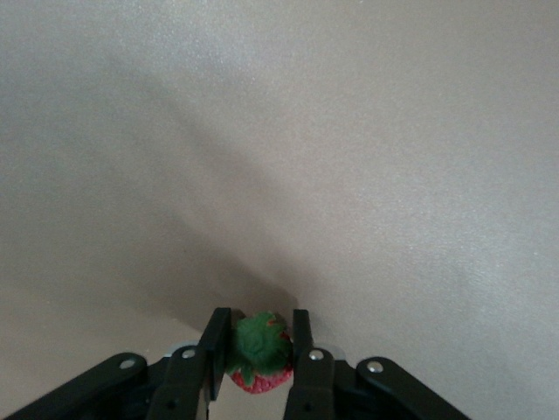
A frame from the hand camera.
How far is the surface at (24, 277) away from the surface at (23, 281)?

0.2 cm

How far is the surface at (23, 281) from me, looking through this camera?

16.0 cm

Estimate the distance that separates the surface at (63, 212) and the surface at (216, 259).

7.4 cm

